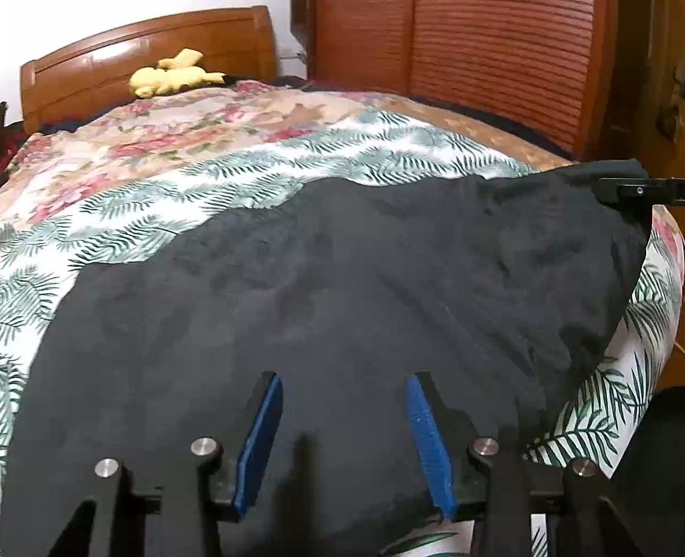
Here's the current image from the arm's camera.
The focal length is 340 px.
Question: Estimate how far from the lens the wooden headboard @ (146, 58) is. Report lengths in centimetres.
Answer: 126.8 cm.

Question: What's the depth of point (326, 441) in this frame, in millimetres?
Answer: 134 mm.

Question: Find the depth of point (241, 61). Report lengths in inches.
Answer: 61.8 in.

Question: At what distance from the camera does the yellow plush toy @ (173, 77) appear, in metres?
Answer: 1.284 m.

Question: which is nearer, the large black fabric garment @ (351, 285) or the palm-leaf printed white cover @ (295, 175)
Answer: The large black fabric garment.

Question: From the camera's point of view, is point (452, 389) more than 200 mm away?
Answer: No.

